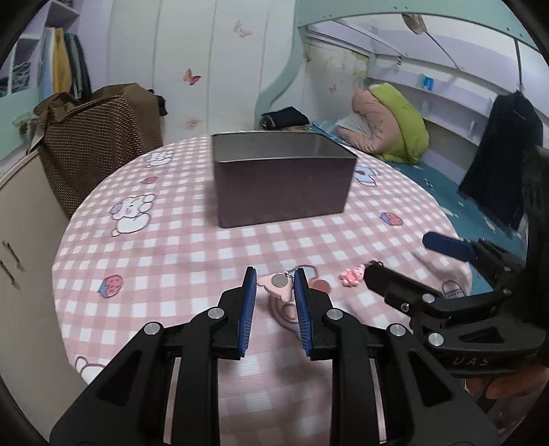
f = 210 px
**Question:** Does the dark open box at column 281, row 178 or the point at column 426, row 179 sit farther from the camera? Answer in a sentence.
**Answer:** The point at column 426, row 179 is further.

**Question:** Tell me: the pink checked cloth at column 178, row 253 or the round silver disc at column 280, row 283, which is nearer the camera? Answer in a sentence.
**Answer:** The closer one is the round silver disc.

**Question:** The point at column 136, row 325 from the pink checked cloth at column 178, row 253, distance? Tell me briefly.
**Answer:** ~0.075 m

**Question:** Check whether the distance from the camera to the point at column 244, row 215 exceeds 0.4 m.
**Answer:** no

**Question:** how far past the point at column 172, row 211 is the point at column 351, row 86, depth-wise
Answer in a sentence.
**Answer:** The point at column 351, row 86 sits 1.436 m further back.

